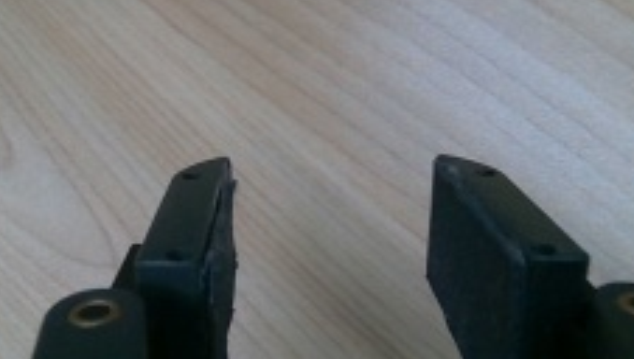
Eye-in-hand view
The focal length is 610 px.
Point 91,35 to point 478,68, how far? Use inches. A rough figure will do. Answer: It comes to 4 inches.
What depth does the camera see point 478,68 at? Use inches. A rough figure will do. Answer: Depth: 6 inches.
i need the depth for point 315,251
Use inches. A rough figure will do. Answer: Roughly 6 inches.
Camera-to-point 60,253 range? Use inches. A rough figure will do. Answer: Roughly 6 inches from the viewpoint.
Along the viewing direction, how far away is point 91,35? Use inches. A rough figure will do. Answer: 6 inches from the camera.
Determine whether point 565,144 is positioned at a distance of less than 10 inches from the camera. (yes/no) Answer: yes
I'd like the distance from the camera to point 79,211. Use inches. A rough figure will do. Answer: 6 inches.
